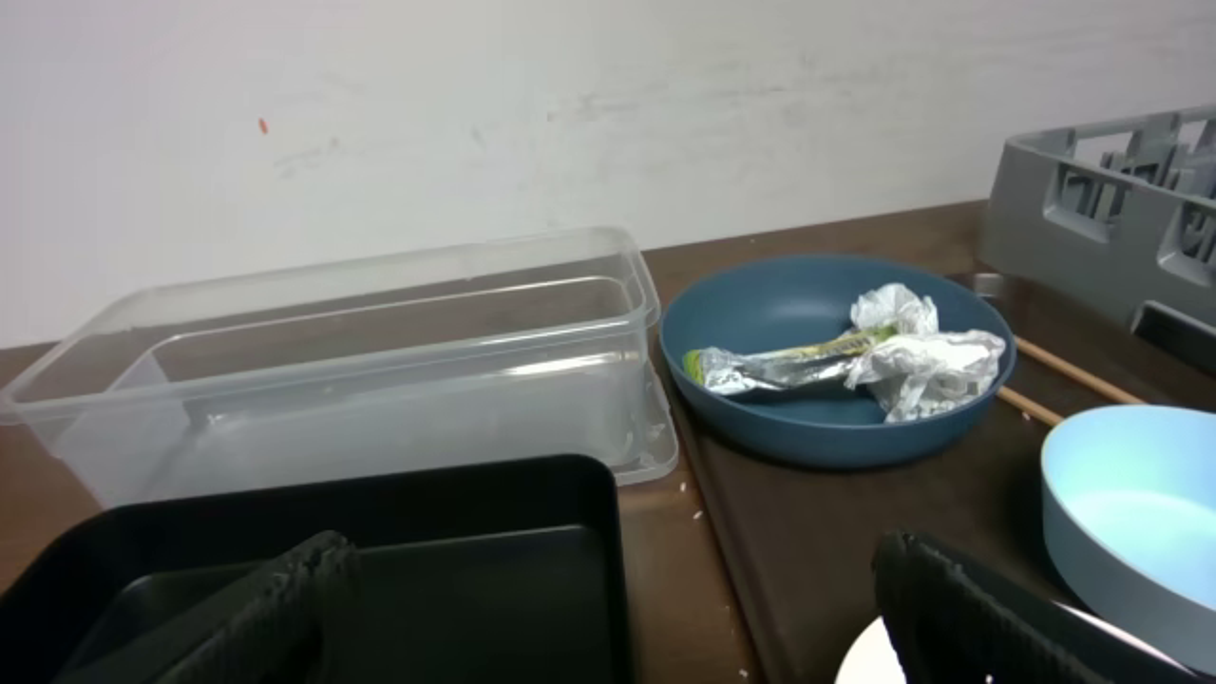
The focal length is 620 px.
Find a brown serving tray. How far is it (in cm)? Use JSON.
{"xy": [800, 521], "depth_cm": 30.7}
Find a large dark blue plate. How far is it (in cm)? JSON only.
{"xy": [766, 306], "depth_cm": 46.0}
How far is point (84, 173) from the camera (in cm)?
51.9
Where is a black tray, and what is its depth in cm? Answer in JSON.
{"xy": [487, 540], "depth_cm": 31.8}
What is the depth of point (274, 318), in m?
0.41
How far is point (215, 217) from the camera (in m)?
0.55
